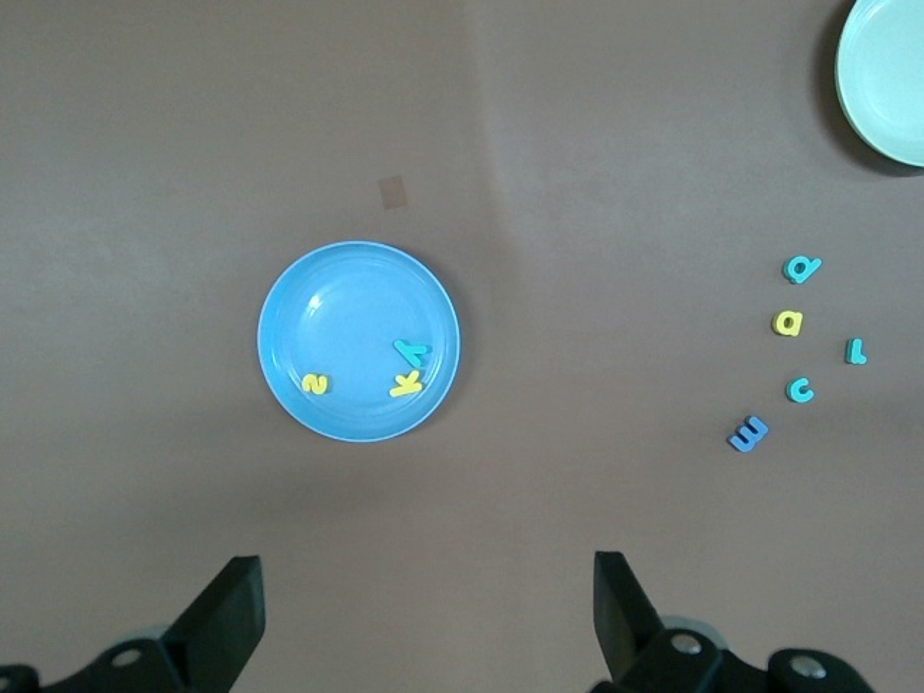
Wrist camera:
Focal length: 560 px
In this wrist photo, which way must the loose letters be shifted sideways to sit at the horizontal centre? left
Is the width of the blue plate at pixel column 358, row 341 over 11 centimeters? yes
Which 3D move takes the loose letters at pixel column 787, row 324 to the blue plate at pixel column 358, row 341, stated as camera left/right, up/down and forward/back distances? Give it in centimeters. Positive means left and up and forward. (43.9, -1.8, -0.2)
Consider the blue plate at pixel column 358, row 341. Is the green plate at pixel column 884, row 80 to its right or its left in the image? right
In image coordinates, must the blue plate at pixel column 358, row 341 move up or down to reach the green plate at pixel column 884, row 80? up
